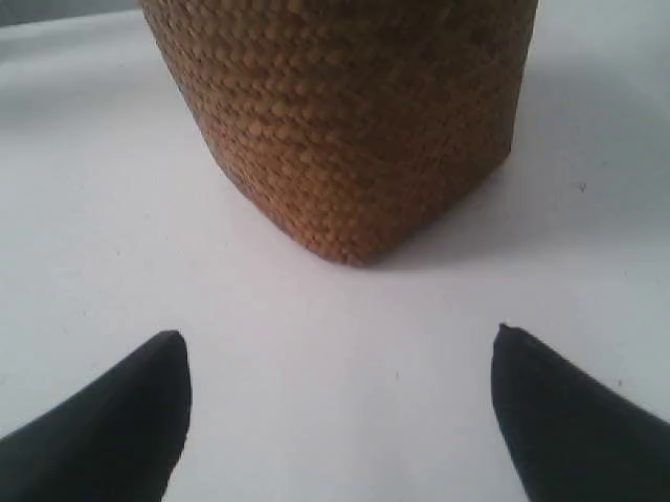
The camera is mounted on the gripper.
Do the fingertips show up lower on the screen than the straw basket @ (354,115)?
yes
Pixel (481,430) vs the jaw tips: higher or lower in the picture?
lower
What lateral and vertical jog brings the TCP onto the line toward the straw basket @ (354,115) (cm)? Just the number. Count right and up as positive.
[0.7, 4.0]
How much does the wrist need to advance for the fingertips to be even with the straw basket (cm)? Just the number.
11.9
